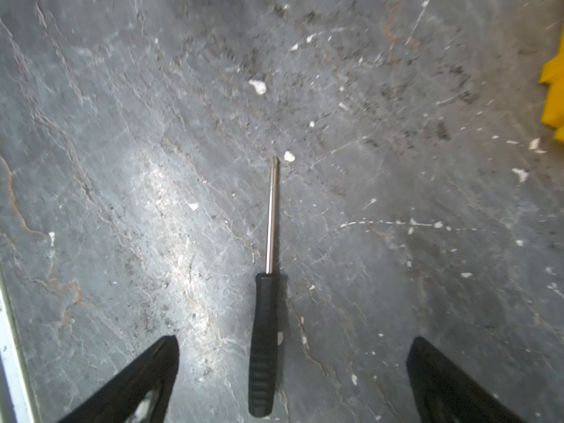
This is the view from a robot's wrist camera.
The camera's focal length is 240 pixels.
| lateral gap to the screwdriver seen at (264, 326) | Left by 18mm. |
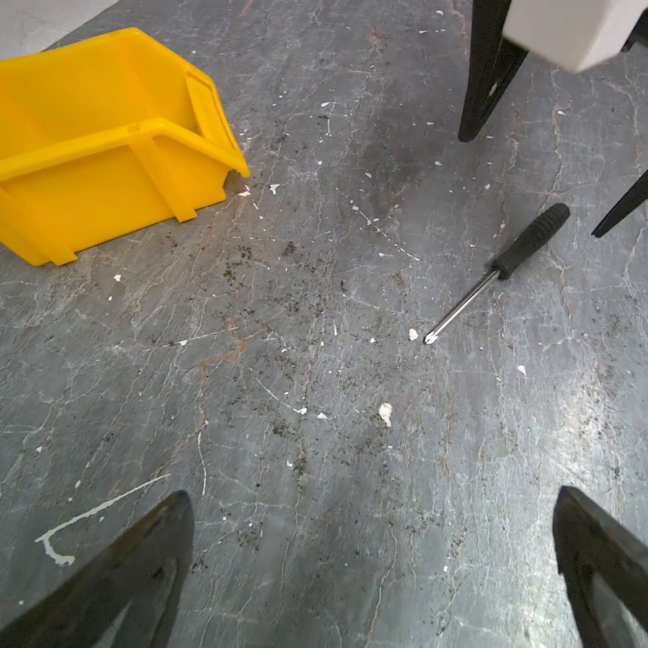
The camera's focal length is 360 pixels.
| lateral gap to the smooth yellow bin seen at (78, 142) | Left by 179mm. |
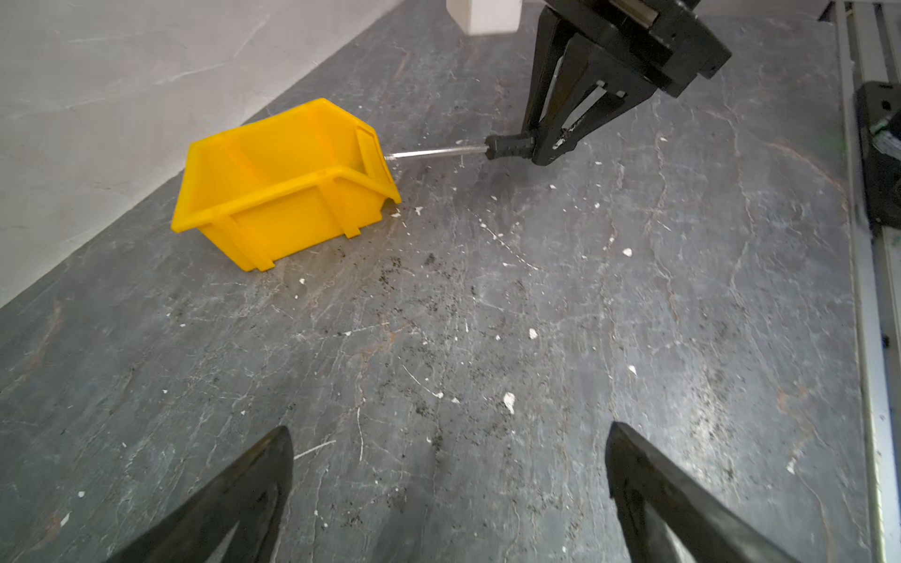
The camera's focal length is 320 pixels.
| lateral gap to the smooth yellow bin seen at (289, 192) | Left by 132mm. |
